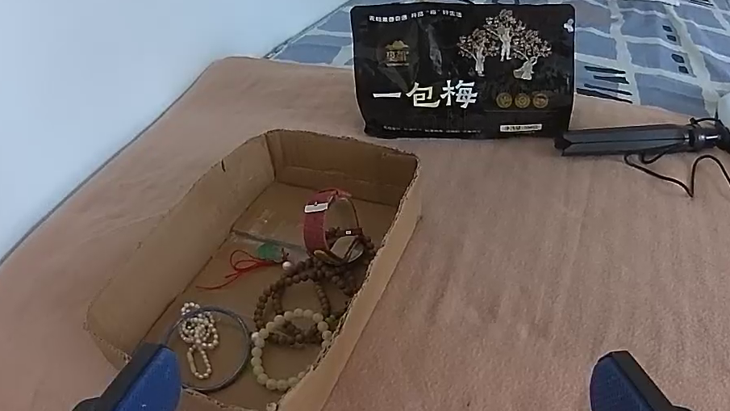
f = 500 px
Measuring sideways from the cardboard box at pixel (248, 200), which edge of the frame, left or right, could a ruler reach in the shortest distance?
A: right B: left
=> B: left
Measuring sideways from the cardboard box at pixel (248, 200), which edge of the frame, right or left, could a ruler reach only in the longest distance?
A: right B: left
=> A: right
